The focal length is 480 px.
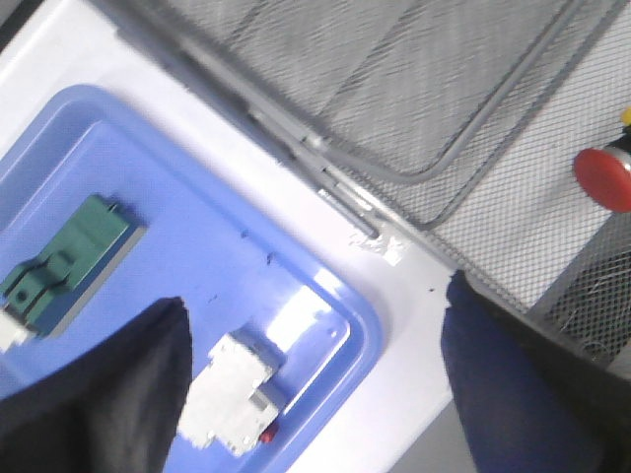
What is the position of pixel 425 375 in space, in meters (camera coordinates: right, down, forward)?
(0.081, 0.121, 0.363)

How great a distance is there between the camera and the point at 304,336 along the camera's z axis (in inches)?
14.72

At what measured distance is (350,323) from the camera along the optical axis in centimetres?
36.5

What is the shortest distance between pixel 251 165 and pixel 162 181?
7.6 centimetres

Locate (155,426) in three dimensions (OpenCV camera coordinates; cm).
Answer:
(-3.1, 4.0, 9.3)

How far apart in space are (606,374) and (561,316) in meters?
0.30

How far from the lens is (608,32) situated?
1.212 feet

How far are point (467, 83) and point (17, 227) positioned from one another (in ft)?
1.25

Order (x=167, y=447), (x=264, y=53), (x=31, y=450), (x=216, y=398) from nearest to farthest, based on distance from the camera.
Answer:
(x=31, y=450) → (x=167, y=447) → (x=264, y=53) → (x=216, y=398)

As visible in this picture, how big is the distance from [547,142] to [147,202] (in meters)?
0.32

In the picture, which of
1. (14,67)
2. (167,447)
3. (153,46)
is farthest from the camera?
(14,67)

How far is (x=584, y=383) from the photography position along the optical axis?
2.90 inches

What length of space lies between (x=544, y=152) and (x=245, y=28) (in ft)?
0.81

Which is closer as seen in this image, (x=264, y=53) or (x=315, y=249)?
(x=264, y=53)

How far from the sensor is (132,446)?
84 millimetres

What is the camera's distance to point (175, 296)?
0.40 m

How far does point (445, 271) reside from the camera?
370 mm

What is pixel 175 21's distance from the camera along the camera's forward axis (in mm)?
213

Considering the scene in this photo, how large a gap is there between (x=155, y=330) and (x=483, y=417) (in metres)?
0.07

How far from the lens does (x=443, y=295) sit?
368 millimetres

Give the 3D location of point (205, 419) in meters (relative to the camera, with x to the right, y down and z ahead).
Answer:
(-0.078, 0.144, 0.342)

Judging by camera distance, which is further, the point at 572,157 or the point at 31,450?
the point at 572,157

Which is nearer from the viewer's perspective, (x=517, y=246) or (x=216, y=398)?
(x=216, y=398)
